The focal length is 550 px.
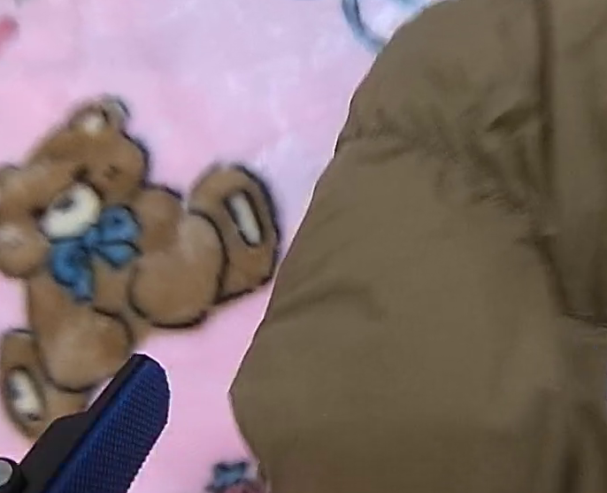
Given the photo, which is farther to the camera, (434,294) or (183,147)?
(183,147)

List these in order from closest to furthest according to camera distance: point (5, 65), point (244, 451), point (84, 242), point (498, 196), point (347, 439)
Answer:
1. point (347, 439)
2. point (498, 196)
3. point (244, 451)
4. point (84, 242)
5. point (5, 65)

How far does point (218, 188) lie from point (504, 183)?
0.600 ft

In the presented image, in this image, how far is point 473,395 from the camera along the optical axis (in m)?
0.118

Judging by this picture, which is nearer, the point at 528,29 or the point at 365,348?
the point at 365,348

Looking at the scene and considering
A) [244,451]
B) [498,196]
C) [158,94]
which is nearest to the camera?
[498,196]

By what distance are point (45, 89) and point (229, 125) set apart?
0.595 feet

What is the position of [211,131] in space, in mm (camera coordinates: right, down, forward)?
(-59, -70, 330)

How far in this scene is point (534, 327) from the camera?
0.129 metres

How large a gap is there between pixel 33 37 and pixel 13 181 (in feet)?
0.641

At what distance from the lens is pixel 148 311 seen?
0.264m

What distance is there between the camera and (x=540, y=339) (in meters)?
0.126

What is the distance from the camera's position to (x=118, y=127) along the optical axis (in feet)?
1.136

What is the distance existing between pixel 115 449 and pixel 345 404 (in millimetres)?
58

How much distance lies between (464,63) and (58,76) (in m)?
0.349

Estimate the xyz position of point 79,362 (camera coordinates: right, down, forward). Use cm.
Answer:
(-11.4, 5.9, 25.4)

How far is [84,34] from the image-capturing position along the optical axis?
1.407 ft

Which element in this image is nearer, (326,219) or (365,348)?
(365,348)

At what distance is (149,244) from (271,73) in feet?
0.480

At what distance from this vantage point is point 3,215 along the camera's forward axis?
32.1 cm

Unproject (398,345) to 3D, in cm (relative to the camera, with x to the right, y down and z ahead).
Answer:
(2.3, 2.4, 12.9)

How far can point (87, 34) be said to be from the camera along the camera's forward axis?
426 mm

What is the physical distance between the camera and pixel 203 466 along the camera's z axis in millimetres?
218
